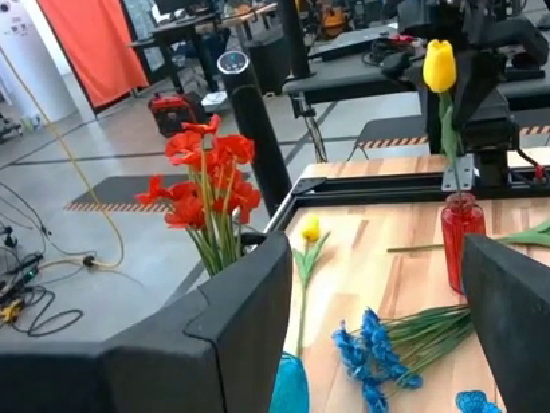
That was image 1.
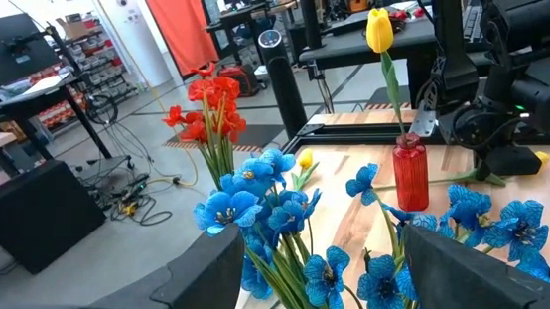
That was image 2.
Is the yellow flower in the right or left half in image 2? right
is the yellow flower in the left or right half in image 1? right
